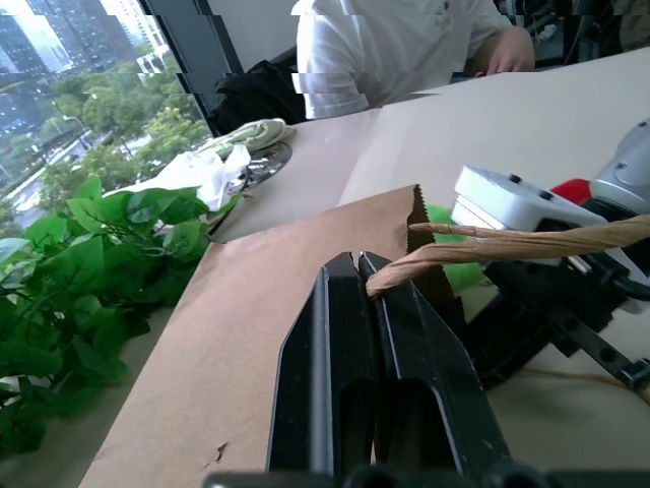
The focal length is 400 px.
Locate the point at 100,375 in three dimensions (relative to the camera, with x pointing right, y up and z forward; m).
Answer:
(-0.189, -0.109, 0.334)

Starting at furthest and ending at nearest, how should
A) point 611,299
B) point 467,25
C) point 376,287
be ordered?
point 467,25 > point 611,299 > point 376,287

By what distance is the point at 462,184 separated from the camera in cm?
17.7

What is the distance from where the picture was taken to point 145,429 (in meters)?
0.16

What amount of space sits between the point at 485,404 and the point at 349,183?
0.45 metres

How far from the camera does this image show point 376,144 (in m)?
0.58

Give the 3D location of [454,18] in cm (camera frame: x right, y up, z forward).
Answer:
(26.1, 45.5, 78.6)

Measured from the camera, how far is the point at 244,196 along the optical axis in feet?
1.87

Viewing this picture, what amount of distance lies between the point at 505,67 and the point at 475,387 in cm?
90.4

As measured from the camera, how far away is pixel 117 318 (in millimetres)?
366

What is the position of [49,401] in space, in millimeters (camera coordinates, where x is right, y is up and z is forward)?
(-219, -124, 315)

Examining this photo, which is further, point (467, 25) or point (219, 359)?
point (467, 25)

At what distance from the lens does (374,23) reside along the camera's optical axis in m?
0.77

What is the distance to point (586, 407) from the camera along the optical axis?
0.21 m

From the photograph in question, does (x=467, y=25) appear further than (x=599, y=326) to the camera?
Yes

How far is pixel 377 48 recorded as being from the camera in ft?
2.58

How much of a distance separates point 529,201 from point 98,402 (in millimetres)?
373

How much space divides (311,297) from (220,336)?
5.16 inches

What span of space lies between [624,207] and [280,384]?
0.19m

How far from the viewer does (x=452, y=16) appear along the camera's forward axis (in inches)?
30.89

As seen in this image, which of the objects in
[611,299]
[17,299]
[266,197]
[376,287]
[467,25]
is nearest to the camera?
[376,287]

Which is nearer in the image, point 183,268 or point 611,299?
point 611,299

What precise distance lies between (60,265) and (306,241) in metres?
0.28
